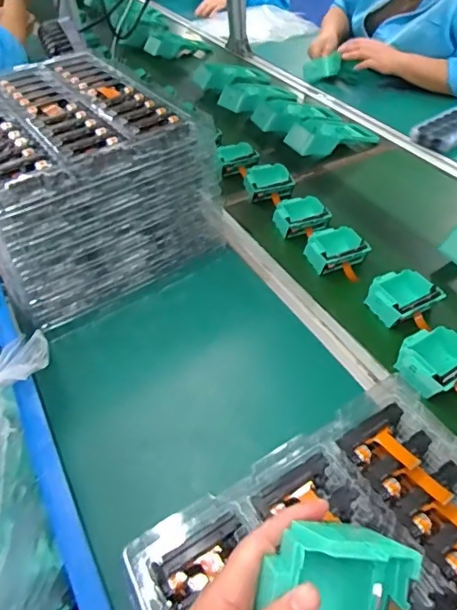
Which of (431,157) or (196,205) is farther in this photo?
(431,157)

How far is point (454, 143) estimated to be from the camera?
91.8cm

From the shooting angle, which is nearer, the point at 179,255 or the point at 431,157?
the point at 179,255

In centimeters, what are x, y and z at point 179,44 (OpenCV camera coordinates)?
(-14.2, -79.1, 145.6)

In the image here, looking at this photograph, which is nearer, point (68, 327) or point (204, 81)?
point (68, 327)

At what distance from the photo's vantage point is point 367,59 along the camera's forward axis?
1.13m

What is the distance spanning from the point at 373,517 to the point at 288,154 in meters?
0.74

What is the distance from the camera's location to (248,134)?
108.0cm

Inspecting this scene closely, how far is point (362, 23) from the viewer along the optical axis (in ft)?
4.11

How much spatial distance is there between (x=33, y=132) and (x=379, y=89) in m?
0.96

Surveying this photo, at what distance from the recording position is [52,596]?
46.0cm

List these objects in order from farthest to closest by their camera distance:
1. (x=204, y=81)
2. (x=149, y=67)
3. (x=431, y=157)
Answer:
(x=149, y=67) → (x=204, y=81) → (x=431, y=157)

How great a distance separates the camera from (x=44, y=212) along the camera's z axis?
22.53 inches

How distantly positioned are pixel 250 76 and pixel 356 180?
54.2 cm

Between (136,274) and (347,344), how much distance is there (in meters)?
0.29

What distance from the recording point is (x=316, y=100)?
1.14 m

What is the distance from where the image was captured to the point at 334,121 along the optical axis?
1027 mm

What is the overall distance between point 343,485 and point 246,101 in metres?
0.92

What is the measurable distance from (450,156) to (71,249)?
0.74 m

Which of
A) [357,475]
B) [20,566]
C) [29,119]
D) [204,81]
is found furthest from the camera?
[204,81]

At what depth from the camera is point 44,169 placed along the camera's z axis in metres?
0.57

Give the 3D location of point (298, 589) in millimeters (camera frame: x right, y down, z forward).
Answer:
(39, 147, 276)

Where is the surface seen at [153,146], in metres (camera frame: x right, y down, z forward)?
(-0.087, -0.196, 0.605)
